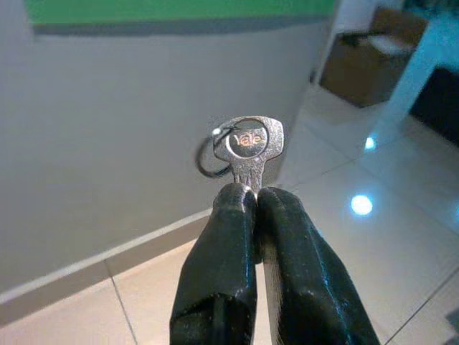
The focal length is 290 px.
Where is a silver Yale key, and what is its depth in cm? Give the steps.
Pixel: (246, 149)
Endpoints: (232, 171), (263, 116)
Size in pixels = sqrt((263 - 232)^2 + (171 - 116)^2) = 63 px
Actual size: about 2.8 cm
Depth = focal length * actual size / size in pixels = 290 * 2.8 / 63 = 12.9 cm
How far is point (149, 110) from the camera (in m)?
0.550
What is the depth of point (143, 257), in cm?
82.4
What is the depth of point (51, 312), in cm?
71.3
